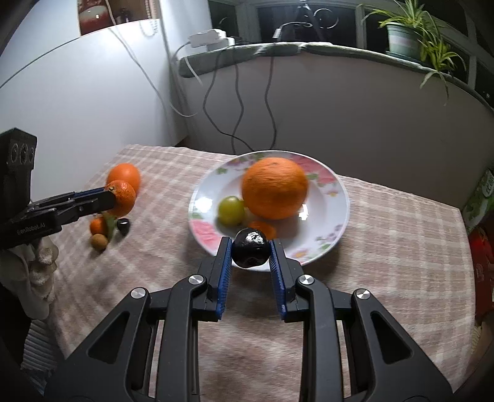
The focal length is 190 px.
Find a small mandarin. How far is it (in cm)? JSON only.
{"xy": [98, 226], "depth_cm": 21.7}
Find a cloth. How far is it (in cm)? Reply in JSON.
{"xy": [386, 247], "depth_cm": 17.0}
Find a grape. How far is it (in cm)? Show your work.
Location: (231, 210)
Edge pixels: (231, 195), (231, 227)
Span in pixels = 227 − 195 = 32 px
Actual span ≈ 3.4 cm
Depth = focal length × actual span / span in pixels = 190 × 3.4 / 32 = 20.2 cm
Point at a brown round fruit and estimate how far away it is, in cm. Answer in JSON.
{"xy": [99, 241], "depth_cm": 20.4}
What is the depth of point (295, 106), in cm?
49.0
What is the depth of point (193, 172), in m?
0.319
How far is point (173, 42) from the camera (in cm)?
49.6
